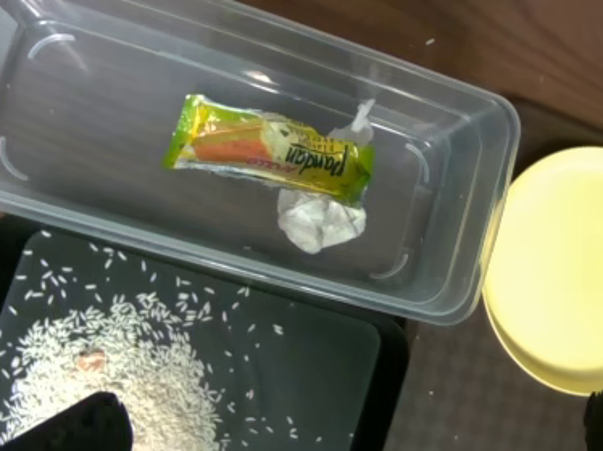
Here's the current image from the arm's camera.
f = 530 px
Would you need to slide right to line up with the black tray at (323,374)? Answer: no
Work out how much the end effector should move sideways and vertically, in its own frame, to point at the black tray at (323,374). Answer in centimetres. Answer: left: 2 / down: 18
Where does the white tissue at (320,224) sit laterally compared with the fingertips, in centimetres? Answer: left: 2
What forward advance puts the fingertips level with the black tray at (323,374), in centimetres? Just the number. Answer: 22
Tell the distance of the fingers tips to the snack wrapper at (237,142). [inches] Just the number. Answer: 11
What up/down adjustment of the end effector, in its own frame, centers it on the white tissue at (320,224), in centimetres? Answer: down: 8
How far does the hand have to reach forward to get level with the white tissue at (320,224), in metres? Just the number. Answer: 0.25
